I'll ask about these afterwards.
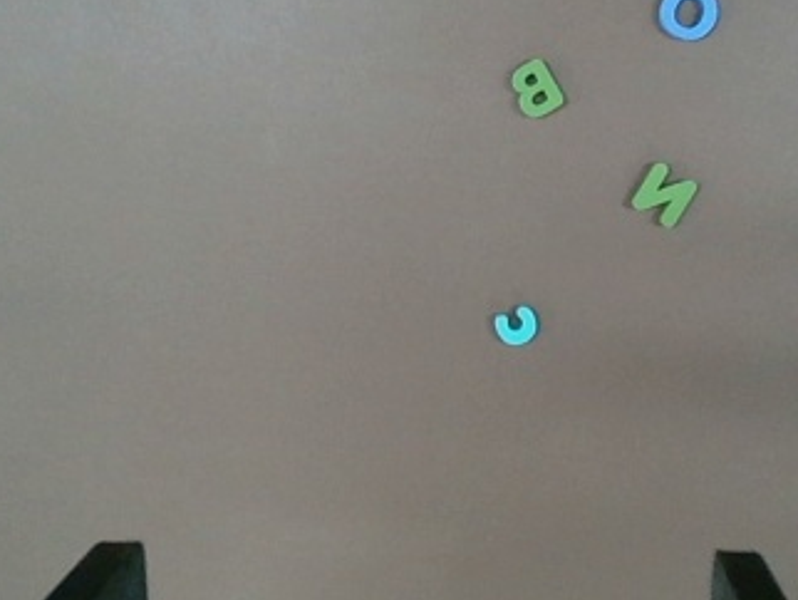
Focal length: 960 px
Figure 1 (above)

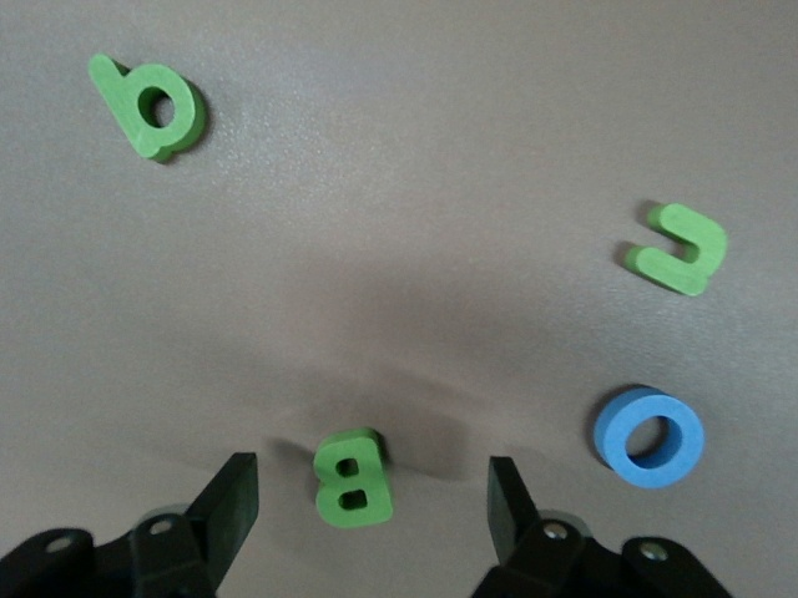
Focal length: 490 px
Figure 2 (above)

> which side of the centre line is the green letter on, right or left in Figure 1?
right
